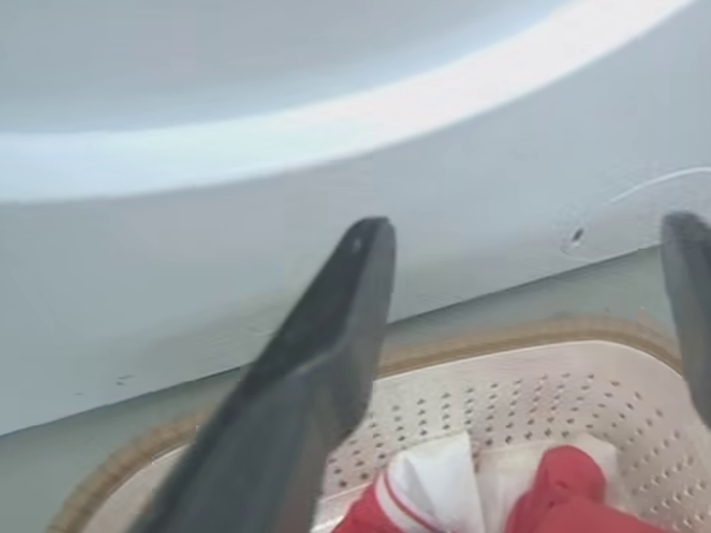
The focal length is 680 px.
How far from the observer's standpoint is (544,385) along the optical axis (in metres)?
0.349

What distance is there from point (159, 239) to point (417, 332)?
20.0 centimetres

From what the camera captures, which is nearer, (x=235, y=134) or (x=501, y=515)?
(x=235, y=134)

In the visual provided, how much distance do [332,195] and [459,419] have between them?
15.3 cm

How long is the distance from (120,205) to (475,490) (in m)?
0.242

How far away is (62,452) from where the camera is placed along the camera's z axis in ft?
1.552

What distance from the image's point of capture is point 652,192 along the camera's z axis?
0.363 metres

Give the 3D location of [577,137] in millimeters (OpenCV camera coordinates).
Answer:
(99, -58, 295)

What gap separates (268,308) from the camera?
15.50 inches

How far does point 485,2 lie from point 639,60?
68 millimetres

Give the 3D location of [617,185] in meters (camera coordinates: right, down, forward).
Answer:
(0.138, -0.042, 0.345)

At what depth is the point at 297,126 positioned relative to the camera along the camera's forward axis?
274 mm

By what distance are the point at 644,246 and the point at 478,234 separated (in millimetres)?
146

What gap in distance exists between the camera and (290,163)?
27.8cm

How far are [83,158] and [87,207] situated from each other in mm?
22

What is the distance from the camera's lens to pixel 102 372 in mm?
422

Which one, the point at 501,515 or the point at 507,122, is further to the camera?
the point at 501,515

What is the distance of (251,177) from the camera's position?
0.913 ft

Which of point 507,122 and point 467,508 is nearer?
point 507,122

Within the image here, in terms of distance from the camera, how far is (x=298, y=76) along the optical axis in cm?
26.0

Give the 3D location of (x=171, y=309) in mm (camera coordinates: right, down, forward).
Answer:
(-86, 20, 369)
